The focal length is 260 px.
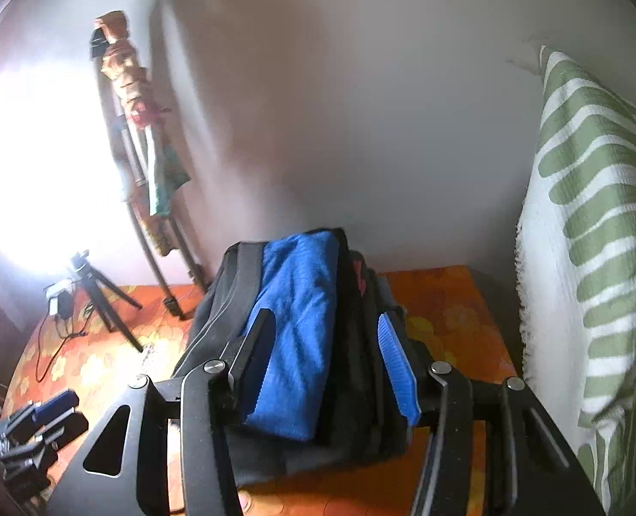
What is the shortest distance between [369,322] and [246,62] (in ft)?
1.07

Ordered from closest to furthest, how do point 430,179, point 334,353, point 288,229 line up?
point 334,353
point 430,179
point 288,229

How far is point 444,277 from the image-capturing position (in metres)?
0.44

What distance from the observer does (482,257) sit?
0.42m

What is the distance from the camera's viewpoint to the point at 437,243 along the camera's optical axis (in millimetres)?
412

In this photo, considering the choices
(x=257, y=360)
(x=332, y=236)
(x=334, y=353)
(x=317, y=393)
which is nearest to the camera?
(x=257, y=360)

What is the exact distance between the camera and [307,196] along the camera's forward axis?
1.220ft

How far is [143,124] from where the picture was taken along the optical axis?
0.725 ft

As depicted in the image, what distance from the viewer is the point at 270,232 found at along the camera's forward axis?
0.41 m

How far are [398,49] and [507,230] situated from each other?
345 millimetres

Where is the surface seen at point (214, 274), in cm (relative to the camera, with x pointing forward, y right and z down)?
(47.8, -19.7, 3.3)

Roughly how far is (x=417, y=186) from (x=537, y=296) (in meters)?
0.24

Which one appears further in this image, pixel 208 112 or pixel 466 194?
pixel 466 194

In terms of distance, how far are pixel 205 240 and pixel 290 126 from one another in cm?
24.3

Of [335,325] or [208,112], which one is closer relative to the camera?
[335,325]

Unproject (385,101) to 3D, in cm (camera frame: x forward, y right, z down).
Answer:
(28.1, 8.3, -19.4)

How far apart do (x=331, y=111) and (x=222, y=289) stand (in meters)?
0.25

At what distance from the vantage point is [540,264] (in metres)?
0.26

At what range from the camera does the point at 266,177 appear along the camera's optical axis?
356 millimetres

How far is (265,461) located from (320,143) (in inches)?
13.77

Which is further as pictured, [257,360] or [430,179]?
[430,179]

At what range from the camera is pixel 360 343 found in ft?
0.69

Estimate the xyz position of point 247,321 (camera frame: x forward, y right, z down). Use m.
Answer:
(0.236, -0.065, 0.059)
